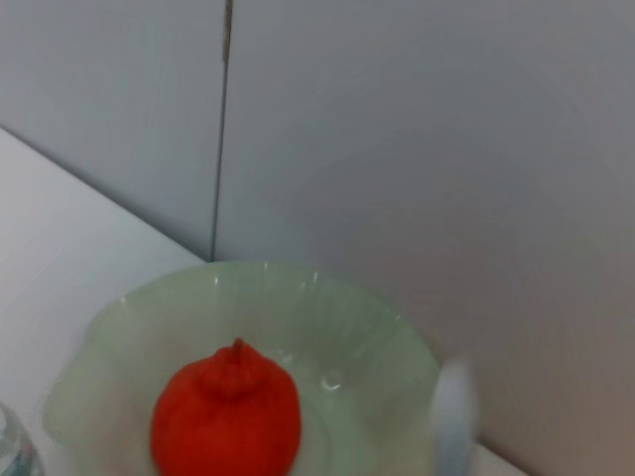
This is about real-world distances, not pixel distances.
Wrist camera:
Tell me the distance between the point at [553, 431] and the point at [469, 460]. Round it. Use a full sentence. In the real scene, the point at [553, 431] and the point at [469, 460] are separated by 5 centimetres, point to point.
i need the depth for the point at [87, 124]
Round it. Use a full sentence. In camera coordinates, the point at [87, 124] has a depth of 53 centimetres.
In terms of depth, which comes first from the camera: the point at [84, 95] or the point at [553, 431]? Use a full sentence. Measured from the camera, the closer of the point at [84, 95] and the point at [553, 431] is the point at [553, 431].
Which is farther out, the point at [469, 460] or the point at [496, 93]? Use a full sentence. Checking the point at [469, 460] against the point at [496, 93], the farther from the camera turns out to be the point at [469, 460].
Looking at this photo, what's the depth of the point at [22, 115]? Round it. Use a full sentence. The distance from the camera to the point at [22, 115] is 59 centimetres.
